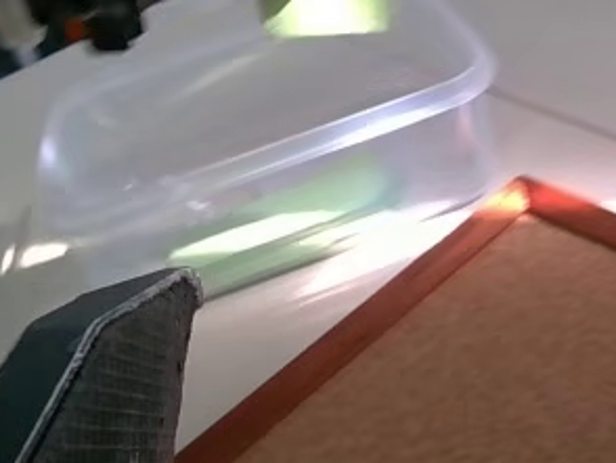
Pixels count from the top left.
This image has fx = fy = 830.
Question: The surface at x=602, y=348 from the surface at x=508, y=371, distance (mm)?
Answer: about 33 millimeters

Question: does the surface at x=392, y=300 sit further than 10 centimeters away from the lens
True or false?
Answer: true

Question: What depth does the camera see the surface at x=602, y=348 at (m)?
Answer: about 0.273 meters

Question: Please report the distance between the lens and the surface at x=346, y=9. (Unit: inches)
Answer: about 13.4 inches

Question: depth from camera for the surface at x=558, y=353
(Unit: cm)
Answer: about 27.9 centimeters

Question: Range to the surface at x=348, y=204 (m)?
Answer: about 0.364 meters

